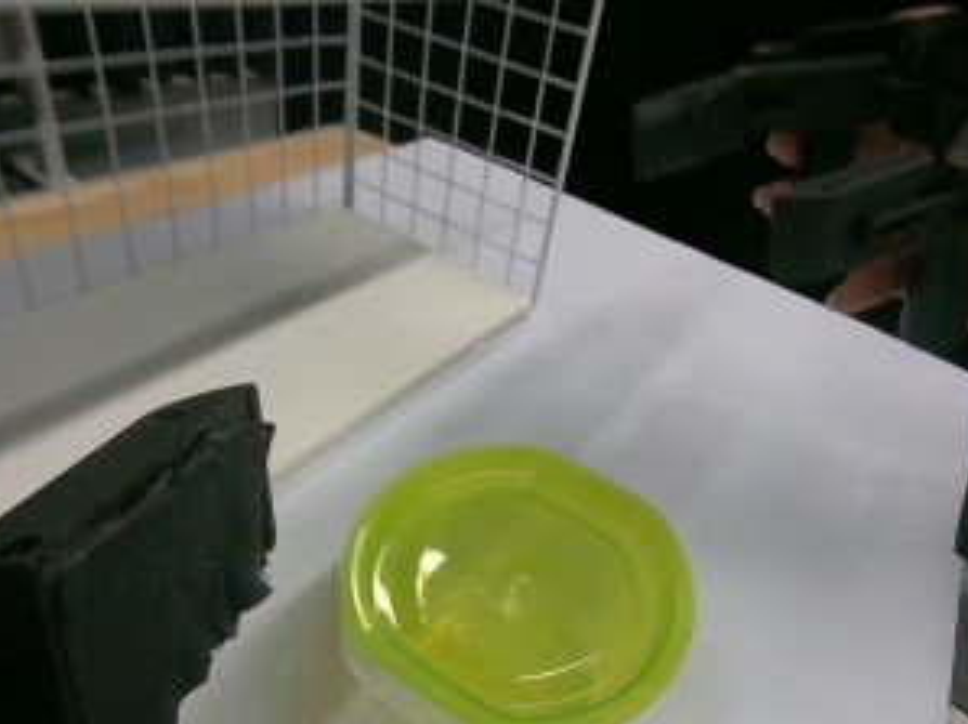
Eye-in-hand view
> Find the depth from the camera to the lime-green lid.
8.6 inches
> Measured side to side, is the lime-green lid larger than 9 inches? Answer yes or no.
no
